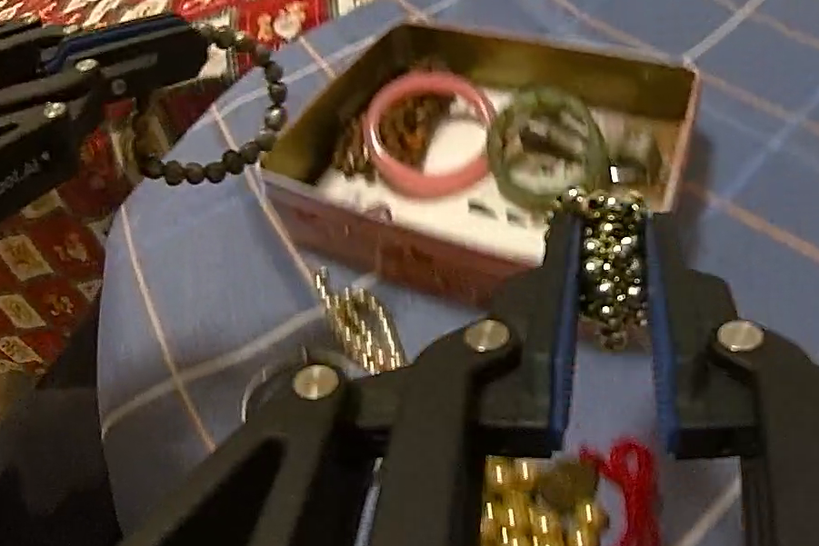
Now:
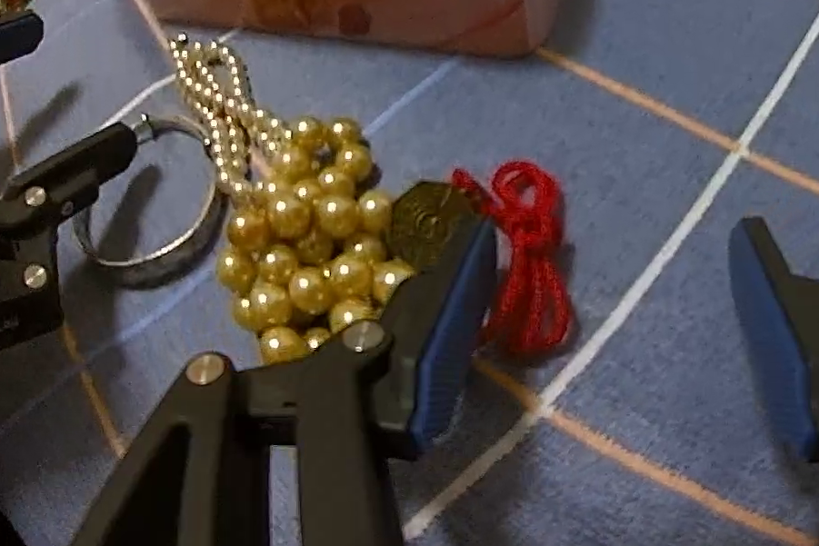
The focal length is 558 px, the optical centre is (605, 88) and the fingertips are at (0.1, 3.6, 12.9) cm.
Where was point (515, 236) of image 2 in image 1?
[624, 490]
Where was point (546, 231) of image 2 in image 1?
[646, 487]
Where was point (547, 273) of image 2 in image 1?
[645, 513]
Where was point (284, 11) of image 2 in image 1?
[425, 278]
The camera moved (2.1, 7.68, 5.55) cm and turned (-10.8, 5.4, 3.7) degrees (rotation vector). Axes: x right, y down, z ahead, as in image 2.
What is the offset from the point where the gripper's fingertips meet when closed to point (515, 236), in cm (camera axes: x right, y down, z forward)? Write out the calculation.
In image 1: (624, 490)
Lens distortion: too large to triangulate
Depth: about 12.8 cm
Right of the camera = (x - centre x) * depth / focal length = (515 - 605) * 12.8 / 558 = -2.1 cm
Down from the camera = (y - centre y) * depth / focal length = (236 - 88) * 12.8 / 558 = 3.4 cm
Offset = (right, down, depth) - fingertips = (-2.1, 3.4, 12.8) - (0.1, 3.6, 12.9) = (-2.2, -0.2, -0.1) cm
Would closing now pinch that exact spot? maybe
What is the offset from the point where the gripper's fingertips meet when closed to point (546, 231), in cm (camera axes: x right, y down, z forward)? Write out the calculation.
In image 1: (646, 487)
Lens distortion: too large to triangulate
Depth: about 13.1 cm
Right of the camera = (x - centre x) * depth / focal length = (546 - 605) * 13.1 / 558 = -1.4 cm
Down from the camera = (y - centre y) * depth / focal length = (231 - 88) * 13.1 / 558 = 3.4 cm
Offset = (right, down, depth) - fingertips = (-1.4, 3.4, 13.1) - (0.1, 3.6, 12.9) = (-1.5, -0.2, 0.2) cm
Would closing now pinch that exact spot? yes
